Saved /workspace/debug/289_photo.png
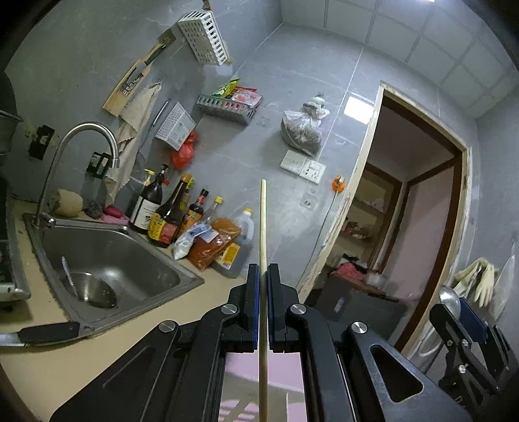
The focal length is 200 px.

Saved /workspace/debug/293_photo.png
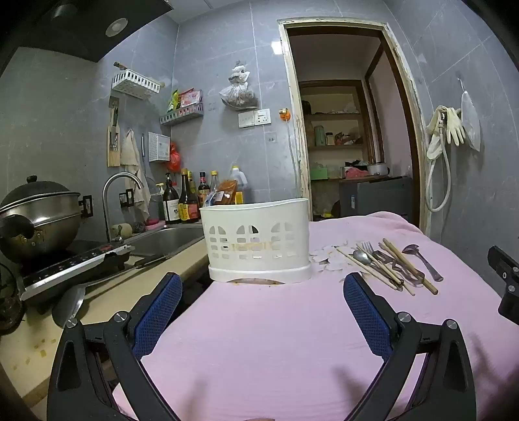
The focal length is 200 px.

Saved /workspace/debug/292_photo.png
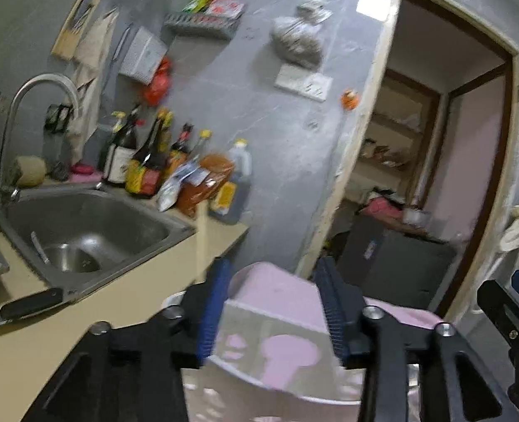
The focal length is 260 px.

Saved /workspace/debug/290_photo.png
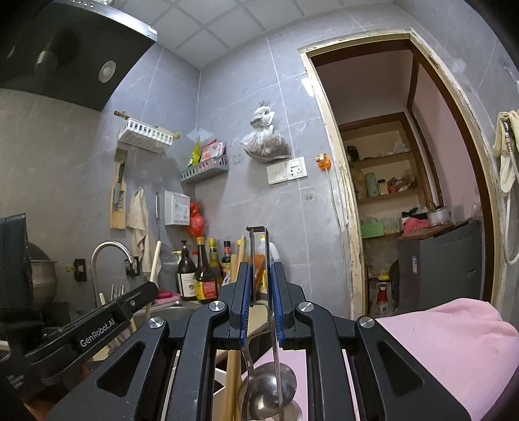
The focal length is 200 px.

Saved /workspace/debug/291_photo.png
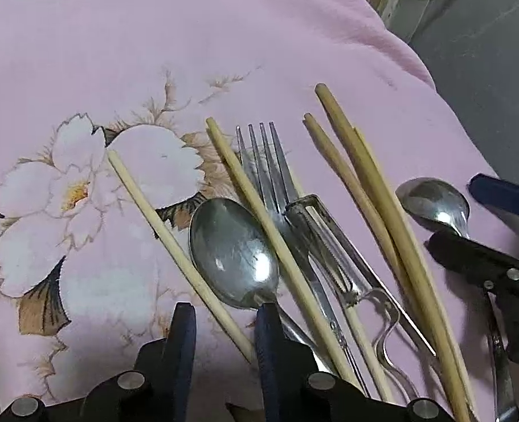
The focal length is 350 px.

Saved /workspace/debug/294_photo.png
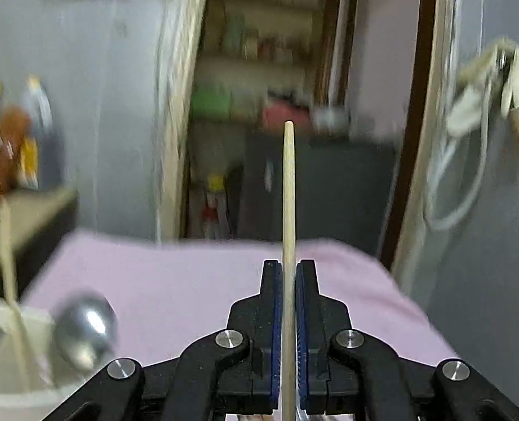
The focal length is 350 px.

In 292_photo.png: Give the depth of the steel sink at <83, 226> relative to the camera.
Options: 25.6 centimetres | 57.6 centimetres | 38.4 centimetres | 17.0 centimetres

57.6 centimetres

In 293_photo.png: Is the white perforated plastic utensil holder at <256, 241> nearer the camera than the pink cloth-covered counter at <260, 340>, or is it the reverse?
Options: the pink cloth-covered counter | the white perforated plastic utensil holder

the pink cloth-covered counter

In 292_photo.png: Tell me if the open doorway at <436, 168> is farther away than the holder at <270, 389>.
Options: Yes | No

Yes

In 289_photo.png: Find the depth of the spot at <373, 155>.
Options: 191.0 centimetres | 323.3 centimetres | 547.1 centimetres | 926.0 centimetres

191.0 centimetres

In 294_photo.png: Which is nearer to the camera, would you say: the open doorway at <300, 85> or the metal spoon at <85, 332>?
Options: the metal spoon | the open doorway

the metal spoon

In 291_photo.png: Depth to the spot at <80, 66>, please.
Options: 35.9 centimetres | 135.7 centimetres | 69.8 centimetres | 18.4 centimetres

18.4 centimetres

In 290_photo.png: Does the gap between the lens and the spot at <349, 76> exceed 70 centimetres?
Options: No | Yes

Yes

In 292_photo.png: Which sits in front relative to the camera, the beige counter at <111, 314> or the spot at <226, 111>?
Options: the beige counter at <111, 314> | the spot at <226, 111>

the beige counter at <111, 314>

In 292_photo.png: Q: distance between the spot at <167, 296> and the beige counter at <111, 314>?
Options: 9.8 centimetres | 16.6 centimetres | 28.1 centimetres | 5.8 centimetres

9.8 centimetres

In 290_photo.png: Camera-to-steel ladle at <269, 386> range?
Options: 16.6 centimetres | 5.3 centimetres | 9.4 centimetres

9.4 centimetres

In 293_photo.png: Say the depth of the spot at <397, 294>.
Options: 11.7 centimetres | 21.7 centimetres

21.7 centimetres

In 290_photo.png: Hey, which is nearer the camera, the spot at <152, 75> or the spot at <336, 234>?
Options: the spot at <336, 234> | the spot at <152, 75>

the spot at <336, 234>

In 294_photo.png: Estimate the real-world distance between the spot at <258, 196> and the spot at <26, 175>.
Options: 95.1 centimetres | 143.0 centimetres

95.1 centimetres

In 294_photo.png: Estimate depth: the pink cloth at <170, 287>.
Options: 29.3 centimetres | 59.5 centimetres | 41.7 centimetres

41.7 centimetres

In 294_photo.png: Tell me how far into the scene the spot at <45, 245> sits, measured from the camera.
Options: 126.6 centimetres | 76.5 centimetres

76.5 centimetres

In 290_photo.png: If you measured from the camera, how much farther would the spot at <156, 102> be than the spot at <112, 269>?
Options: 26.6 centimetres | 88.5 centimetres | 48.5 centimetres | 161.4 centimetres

26.6 centimetres

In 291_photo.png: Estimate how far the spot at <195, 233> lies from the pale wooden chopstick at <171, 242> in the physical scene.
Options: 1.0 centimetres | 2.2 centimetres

1.0 centimetres

